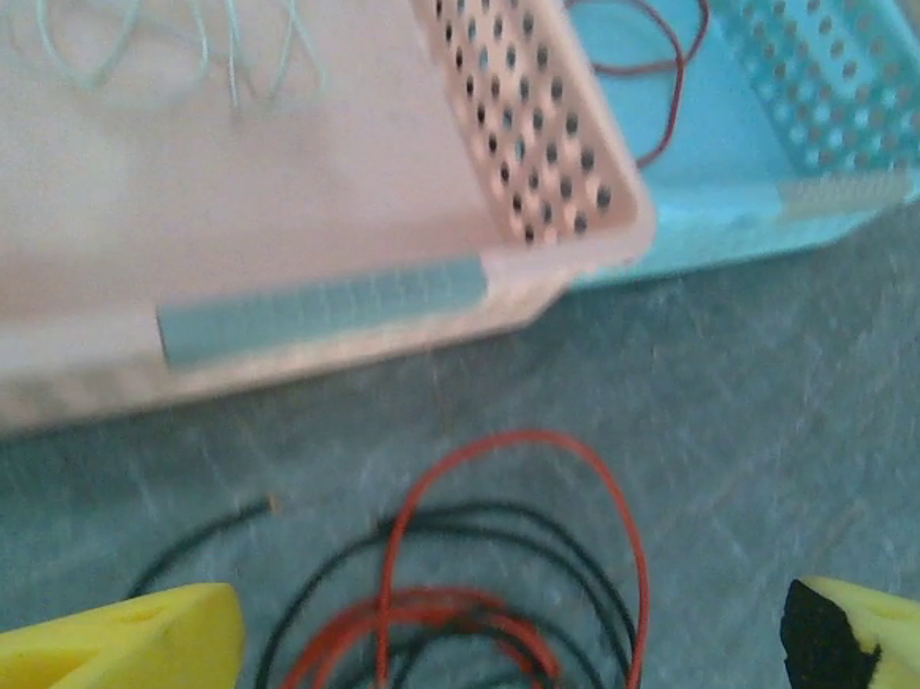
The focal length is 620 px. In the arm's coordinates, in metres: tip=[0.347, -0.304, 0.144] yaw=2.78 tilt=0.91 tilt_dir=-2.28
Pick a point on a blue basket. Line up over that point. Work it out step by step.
Blue basket: pixel (821, 119)
Where the gripper would land: (359, 623)
Offset right in the picture ≈ 0.230 m
Offset up in the picture ≈ 0.260 m
Picture right, in the arm's axes = (cos(yaw), sin(yaw)) = (cos(2.78), sin(2.78)) = (-0.935, 0.354)
Picture up, in the arm's axes = (-sin(yaw), cos(yaw)) = (-0.354, -0.935)
Move = offset right × picture right + offset up × picture up = 0.230 × (-0.935, 0.354) + 0.260 × (-0.354, -0.935) = (-0.307, -0.162) m
New position = tip + move = (0.347, -0.304) + (-0.307, -0.162) = (0.040, -0.466) m
Distance to move = √((-0.307)² + (-0.162)²) = 0.347 m
Lined up already (within 0.02 m)? 0.347 ≥ 0.02, so no
